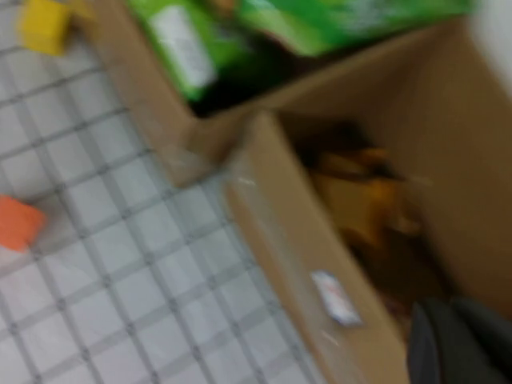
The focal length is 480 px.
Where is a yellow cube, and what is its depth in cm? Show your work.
Location: (43, 24)
Edges: (19, 20), (67, 30)
Size in the image = sqrt((67 - 19)**2 + (30 - 20)**2) = 49 px
Actual size ~ 4.3 cm
Distance from the camera = focal length * actual size / size in the image = 480 * 4.3 / 49 = 42.1 cm
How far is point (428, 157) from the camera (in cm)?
43.8
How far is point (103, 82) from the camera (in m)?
0.472
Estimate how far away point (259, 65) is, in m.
0.378
